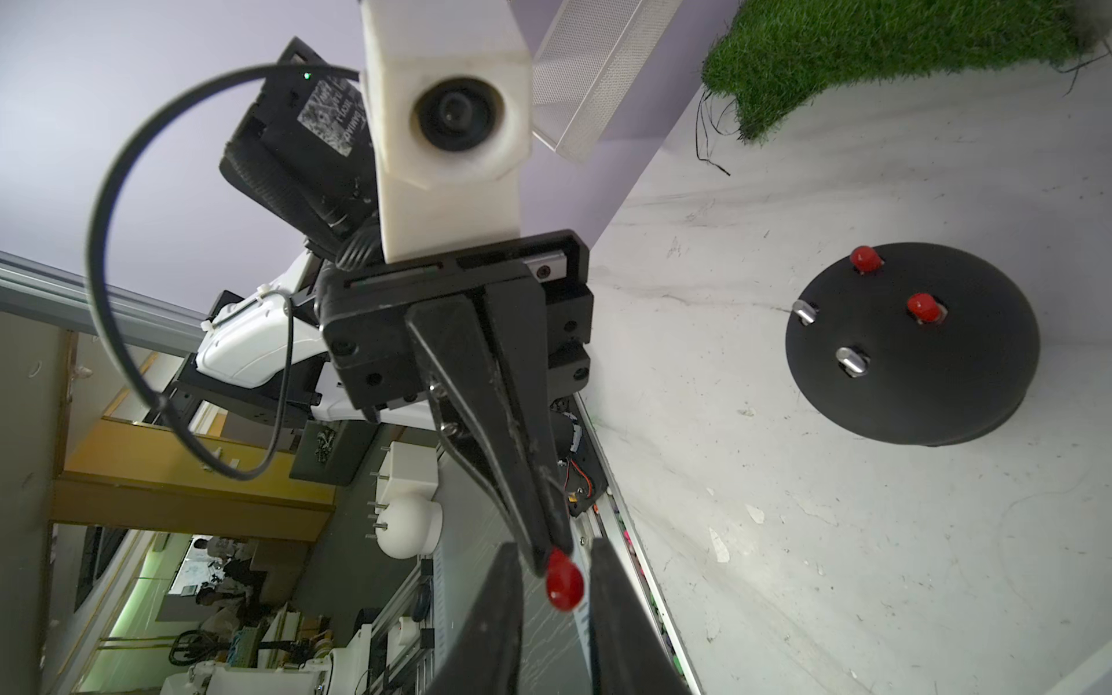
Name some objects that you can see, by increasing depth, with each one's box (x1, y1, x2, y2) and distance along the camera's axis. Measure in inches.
1. small silver metal piece: [522, 251, 567, 282], 6.3 in
2. round black disc: [785, 243, 1040, 445], 8.6 in
3. small silver metal piece: [835, 347, 868, 378], 8.6 in
4. green artificial grass mat: [703, 0, 1093, 140], 16.4 in

